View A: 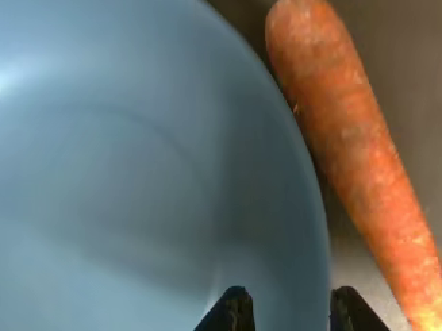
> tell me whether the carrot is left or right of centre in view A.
right
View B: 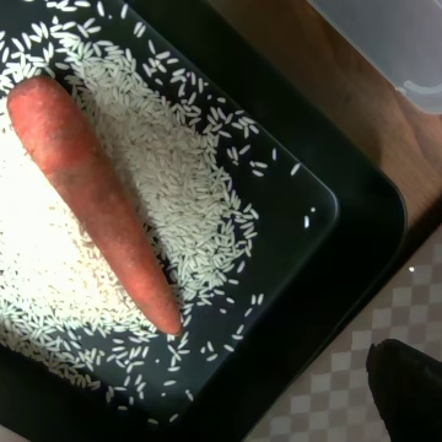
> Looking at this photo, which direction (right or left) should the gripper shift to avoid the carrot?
right
